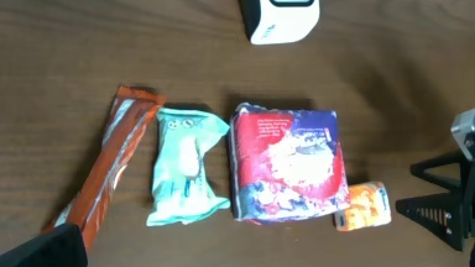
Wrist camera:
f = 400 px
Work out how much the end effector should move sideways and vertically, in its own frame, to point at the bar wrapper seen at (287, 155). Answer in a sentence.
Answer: Shift 1.1 cm right and 16.9 cm down.
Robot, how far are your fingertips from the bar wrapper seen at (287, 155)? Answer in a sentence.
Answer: I'd put it at 34.2 cm.
